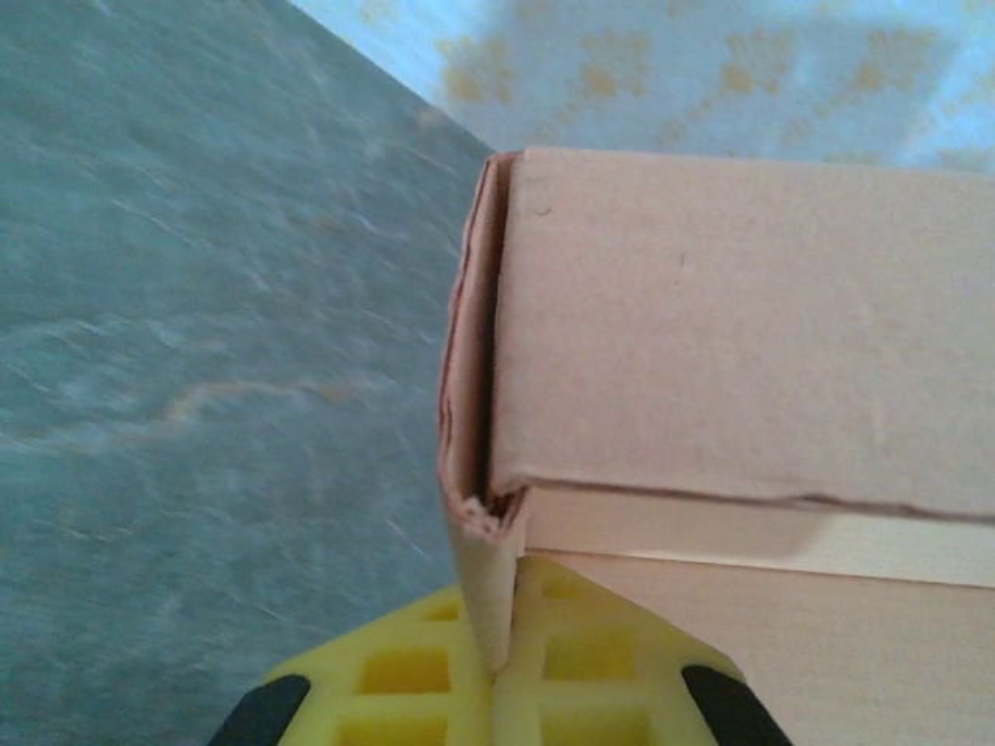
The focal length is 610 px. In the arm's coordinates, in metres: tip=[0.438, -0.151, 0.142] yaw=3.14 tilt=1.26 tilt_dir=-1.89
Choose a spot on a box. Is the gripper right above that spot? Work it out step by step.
Box: at (747, 311)
Going straight down, the gripper lands at: (185, 714)
Gap right in the image: about -0.021 m, ignoring height (the point only appears right of the landing spot because of the viewpoint)
Gap up in the image: about 0.006 m
Image right, in the arm's axes = (cos(yaw), sin(yaw)) = (cos(3.14), sin(3.14)) = (-1.000, 0.002)
Image up, in the arm's axes = (-sin(yaw), cos(yaw)) = (-0.002, -1.000)
Move = gap right * image right + gap up * image up = -0.021 * (-1.000, 0.002) + 0.006 * (-0.002, -1.000) = (0.021, -0.006) m
Target = tip + move = (0.438, -0.151) + (0.021, -0.006) = (0.459, -0.157) m
Length of the move = sqrt(0.021^2 + (-0.006)^2) = 0.022 m
Lined up (within 0.02 m)? 0.022 >= 0.02, so no
